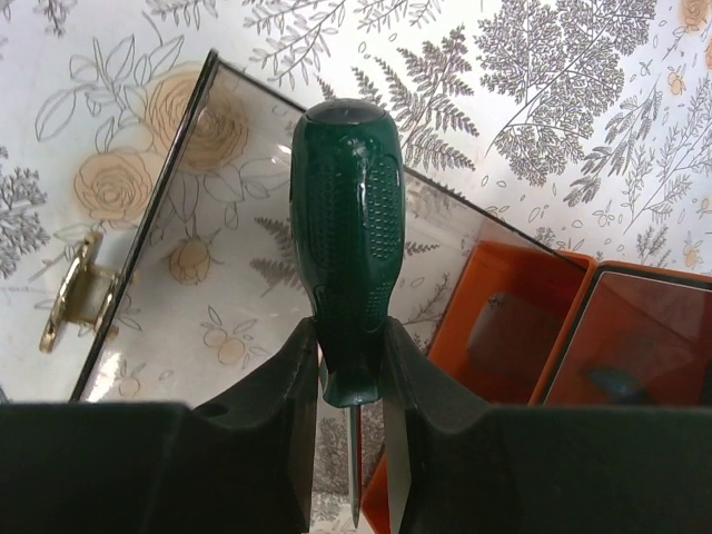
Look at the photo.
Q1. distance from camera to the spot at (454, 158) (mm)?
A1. 227 millimeters

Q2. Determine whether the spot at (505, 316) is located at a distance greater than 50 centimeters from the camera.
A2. No

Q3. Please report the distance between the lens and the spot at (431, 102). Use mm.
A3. 216 millimeters

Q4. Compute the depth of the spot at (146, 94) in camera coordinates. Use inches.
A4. 6.5 inches

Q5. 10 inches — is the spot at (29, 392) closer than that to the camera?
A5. Yes

